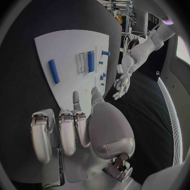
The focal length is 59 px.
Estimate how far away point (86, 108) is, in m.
0.347
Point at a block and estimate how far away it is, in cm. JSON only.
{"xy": [91, 61], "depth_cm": 19.6}
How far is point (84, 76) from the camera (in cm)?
23.9
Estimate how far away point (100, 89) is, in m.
0.419
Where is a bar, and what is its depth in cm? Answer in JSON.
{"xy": [54, 71], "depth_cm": 11.6}
